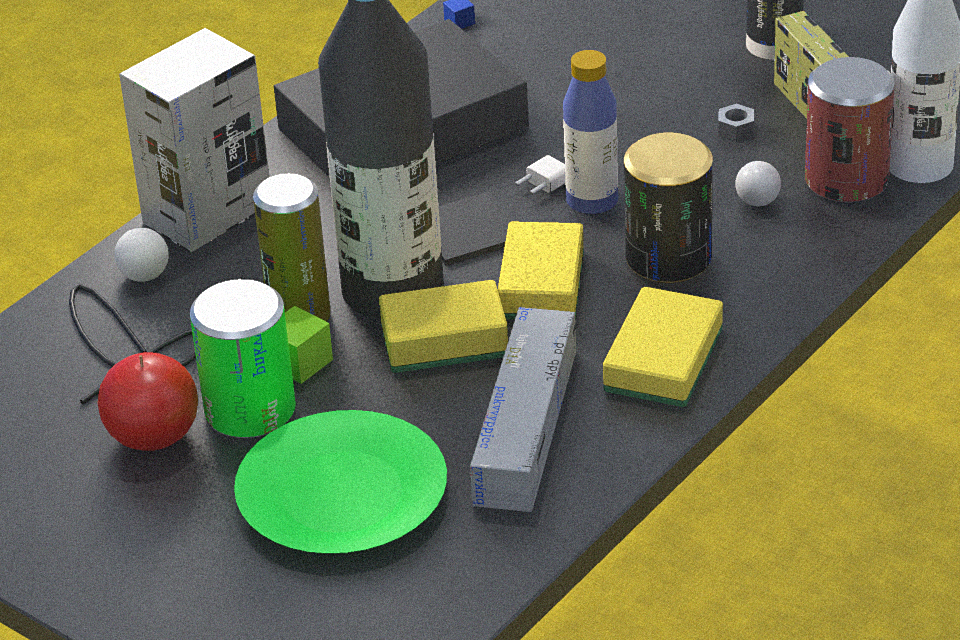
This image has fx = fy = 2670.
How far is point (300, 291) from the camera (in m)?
2.208
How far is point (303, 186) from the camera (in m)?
2.178
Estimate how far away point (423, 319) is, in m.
2.193
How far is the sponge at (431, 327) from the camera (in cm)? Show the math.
True span ≈ 10.1 cm
Endpoints: (383, 334), (504, 317)
Span in the image = sqrt((504 - 383)^2 + (334 - 317)^2) = 122 px
Depth = focal length * true span / span in the image = 2670 * 10.1 / 122 = 221.0 cm
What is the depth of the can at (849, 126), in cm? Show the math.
True span ≈ 12.7 cm
Endpoints: (847, 202), (851, 57)
Span in the image = sqrt((851 - 847)^2 + (202 - 57)^2) = 145 px
Depth = focal length * true span / span in the image = 2670 * 12.7 / 145 = 233.9 cm
